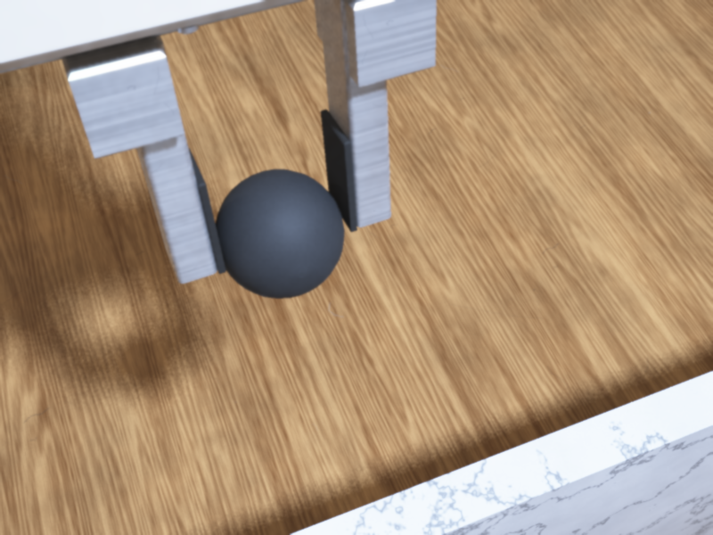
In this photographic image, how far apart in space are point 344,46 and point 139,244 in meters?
0.413

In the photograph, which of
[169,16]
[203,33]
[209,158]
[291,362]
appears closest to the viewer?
[169,16]

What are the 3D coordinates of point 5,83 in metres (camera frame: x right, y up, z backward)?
(-0.291, 0.153, -0.686)

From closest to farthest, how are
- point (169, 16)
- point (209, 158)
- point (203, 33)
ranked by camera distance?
point (169, 16) → point (209, 158) → point (203, 33)

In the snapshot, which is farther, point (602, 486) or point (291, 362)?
point (291, 362)

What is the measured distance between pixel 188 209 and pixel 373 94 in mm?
59

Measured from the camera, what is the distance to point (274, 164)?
0.642 metres

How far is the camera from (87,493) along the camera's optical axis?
0.484 metres

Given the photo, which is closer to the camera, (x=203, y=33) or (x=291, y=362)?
(x=291, y=362)

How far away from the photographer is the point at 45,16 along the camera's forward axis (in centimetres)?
16.5

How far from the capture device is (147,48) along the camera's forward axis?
188mm

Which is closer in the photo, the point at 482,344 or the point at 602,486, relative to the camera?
the point at 602,486

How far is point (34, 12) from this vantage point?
16.4 centimetres

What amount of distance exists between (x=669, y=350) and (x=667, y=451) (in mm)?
237

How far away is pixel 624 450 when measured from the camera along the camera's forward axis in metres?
0.320

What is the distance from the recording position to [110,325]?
21.73 inches

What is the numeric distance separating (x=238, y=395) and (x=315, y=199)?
0.307 meters

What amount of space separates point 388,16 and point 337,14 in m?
0.014

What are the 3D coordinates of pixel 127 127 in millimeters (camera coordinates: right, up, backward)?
(-54, 33, -194)

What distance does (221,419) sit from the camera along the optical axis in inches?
20.26

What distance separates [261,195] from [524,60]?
54.0 centimetres

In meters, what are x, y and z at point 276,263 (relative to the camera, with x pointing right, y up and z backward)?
(-0.023, 0.001, -0.237)

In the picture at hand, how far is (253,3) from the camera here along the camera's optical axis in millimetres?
180
